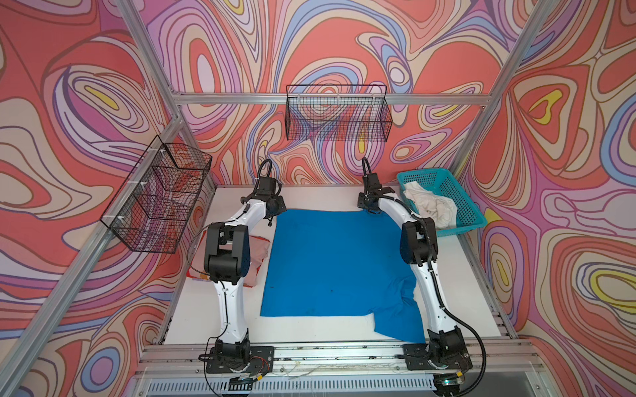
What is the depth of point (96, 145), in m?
0.61
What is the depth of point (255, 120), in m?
1.02
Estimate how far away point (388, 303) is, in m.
0.85
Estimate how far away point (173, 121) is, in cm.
94.4
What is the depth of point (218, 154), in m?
1.14
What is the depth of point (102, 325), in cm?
62.2
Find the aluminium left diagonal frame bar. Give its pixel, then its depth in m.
(89, 266), 0.564 m
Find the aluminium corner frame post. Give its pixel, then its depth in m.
(191, 134), 1.030 m
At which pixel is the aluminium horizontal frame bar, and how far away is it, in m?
(285, 99), 0.893 m
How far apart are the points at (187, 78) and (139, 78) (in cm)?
14.9
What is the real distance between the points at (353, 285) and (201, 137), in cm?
88.7
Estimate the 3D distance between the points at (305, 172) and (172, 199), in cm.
59.1
